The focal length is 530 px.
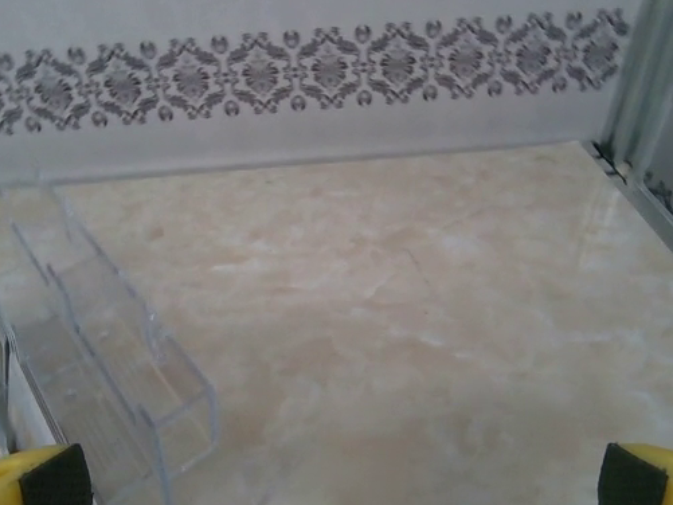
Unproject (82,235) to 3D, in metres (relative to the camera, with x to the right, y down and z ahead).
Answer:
(-0.197, -0.013, 0.412)

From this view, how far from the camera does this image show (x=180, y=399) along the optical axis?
0.950 ft

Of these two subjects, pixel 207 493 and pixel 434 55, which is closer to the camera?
pixel 207 493

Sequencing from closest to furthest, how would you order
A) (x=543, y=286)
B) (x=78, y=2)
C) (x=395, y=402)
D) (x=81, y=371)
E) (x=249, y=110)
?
(x=395, y=402), (x=81, y=371), (x=543, y=286), (x=78, y=2), (x=249, y=110)

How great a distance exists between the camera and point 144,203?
44.3 cm

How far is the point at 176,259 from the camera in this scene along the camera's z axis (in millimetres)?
383

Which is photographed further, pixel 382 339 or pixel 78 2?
pixel 78 2

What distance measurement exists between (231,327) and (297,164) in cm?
21.7

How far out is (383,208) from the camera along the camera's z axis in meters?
0.419

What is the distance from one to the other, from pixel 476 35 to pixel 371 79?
0.311 feet

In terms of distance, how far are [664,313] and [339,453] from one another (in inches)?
8.56

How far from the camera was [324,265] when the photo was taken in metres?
0.371

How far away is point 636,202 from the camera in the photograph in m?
0.423

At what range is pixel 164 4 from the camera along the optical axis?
42.0 centimetres

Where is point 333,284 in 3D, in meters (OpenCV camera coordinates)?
(-0.002, 0.021, 0.356)

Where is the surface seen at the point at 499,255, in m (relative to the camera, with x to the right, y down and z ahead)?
(0.114, 0.003, 0.369)

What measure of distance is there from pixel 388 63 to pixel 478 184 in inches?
5.15

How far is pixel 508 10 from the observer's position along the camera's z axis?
438 mm

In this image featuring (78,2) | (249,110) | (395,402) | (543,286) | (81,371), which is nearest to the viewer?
(395,402)

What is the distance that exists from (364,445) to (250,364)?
84mm

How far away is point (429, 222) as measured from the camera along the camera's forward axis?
402 millimetres

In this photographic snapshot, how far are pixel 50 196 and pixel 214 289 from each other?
0.207m

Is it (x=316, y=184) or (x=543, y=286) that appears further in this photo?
(x=316, y=184)
